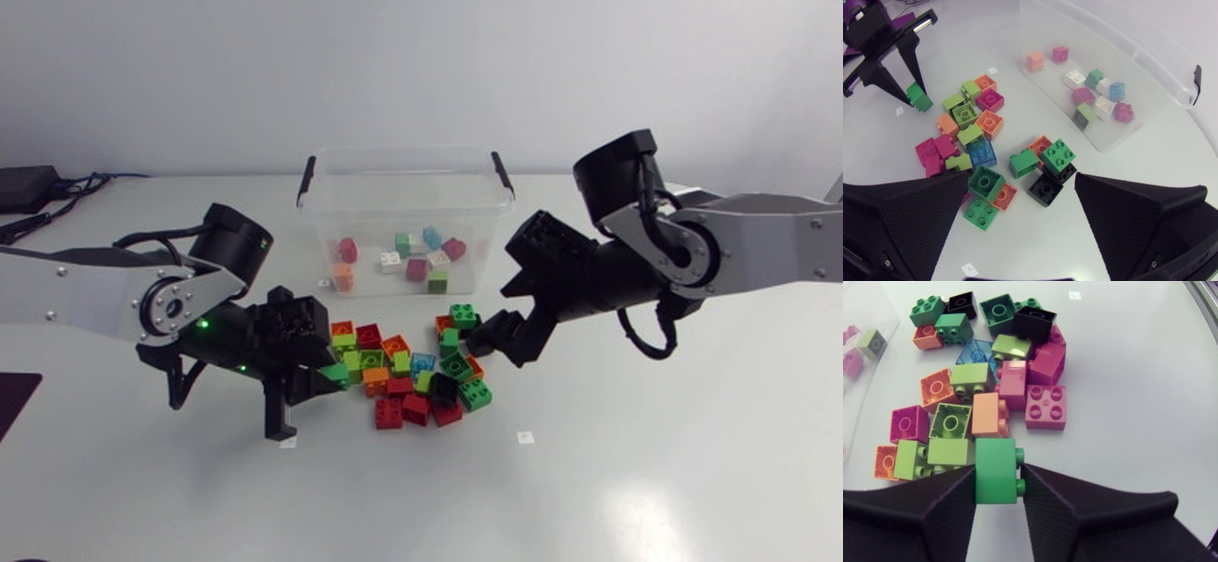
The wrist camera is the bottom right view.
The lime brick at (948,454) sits 140mm from the camera.
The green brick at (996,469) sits 99mm from the camera.
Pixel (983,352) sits 183mm from the camera.
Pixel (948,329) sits 189mm from the camera.
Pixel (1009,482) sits 98mm from the camera.
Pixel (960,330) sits 189mm from the camera.
